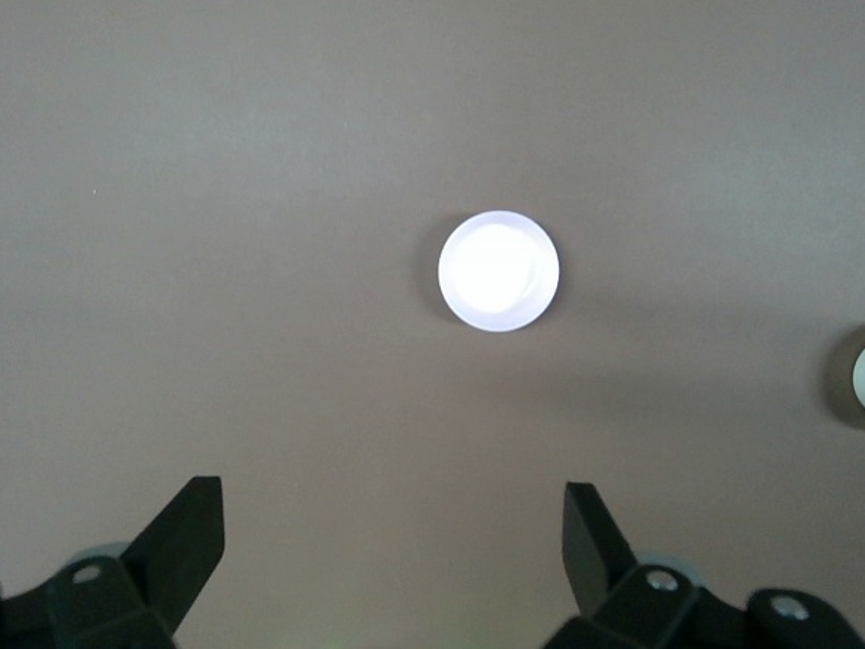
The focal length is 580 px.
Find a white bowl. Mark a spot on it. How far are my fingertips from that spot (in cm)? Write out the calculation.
Where the fingertips would meet: at (394, 515), depth ~ 16.4 cm
White bowl: at (499, 269), depth ~ 62.1 cm
Forward = object depth - fingertip depth = 62.1 - 16.4 = 45.7 cm
Right of the fingertips ~ 8.4 cm
Down from the fingertips ~ -9.1 cm
Distance = sqrt(forward**2 + right**2 + down**2) = sqrt(45.7**2 + 8.4**2 + (-9.1)**2) = 47.3 cm
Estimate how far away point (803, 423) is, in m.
0.626
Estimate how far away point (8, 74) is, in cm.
62.2
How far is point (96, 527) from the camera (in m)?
0.686
